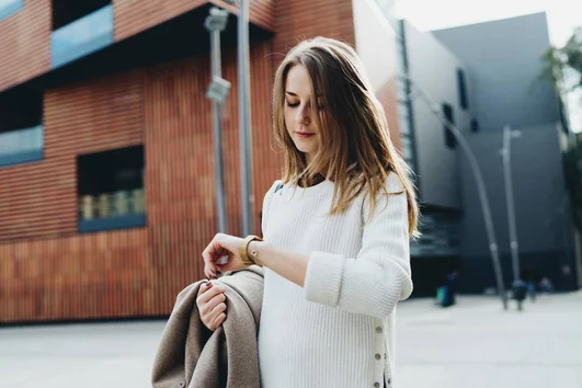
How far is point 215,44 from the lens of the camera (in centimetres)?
1127

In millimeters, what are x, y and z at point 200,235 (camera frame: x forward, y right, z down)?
(18039, -2953, 1335)

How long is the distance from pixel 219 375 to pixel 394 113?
20.6 meters

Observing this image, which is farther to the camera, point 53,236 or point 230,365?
point 53,236

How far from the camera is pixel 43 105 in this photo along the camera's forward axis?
68.6 ft

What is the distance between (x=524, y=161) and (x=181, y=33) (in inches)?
999

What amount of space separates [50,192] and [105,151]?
249cm

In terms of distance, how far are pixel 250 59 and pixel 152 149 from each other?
451 centimetres

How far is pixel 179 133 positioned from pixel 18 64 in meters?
6.87

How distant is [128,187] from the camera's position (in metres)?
22.4

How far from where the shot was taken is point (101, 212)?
1931 cm

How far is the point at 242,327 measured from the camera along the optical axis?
1.29 metres

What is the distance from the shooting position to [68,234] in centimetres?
1968

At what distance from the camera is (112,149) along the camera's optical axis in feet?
64.5

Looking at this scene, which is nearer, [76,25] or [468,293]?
[76,25]

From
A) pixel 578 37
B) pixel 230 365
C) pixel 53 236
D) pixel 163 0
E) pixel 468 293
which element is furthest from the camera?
pixel 468 293

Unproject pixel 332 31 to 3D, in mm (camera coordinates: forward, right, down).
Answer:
(16377, 1223, -4776)

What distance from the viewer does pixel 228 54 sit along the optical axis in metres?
17.8

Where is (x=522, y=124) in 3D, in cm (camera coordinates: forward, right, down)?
(3755, 1562, -470)

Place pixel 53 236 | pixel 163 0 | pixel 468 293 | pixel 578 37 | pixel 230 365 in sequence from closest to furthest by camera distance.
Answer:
1. pixel 230 365
2. pixel 163 0
3. pixel 53 236
4. pixel 578 37
5. pixel 468 293

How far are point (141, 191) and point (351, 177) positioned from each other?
18511 millimetres

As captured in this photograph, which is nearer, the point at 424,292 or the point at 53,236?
the point at 53,236

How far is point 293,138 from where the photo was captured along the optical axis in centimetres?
139
